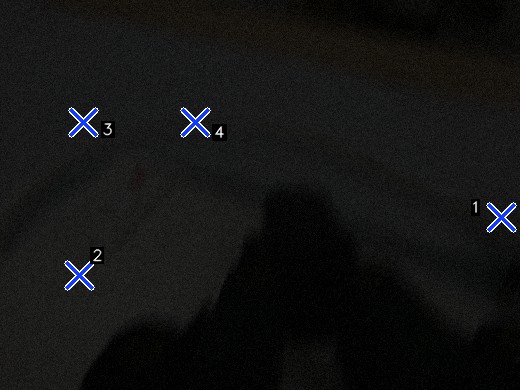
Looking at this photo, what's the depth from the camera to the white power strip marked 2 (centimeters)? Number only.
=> 11.2
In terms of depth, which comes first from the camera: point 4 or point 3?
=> point 4
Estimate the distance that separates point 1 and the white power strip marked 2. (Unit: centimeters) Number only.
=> 13.8
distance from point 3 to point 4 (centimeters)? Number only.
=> 9.4
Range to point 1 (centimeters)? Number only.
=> 11.4
